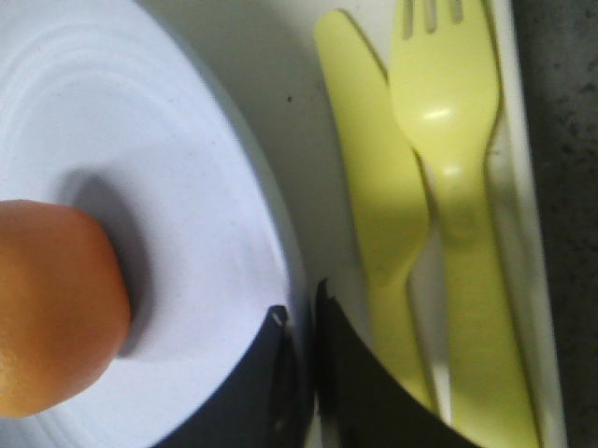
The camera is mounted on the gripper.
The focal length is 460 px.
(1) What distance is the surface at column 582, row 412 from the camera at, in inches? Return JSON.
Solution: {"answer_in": 4.4}
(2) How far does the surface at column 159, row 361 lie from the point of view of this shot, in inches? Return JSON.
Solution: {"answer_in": 6.8}
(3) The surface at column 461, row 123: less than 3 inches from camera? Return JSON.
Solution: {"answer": false}
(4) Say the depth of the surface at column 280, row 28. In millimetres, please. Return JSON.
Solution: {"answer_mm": 149}
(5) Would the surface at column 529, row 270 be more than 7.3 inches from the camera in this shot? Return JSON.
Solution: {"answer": false}
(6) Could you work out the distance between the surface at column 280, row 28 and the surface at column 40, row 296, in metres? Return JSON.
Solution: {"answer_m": 0.112}
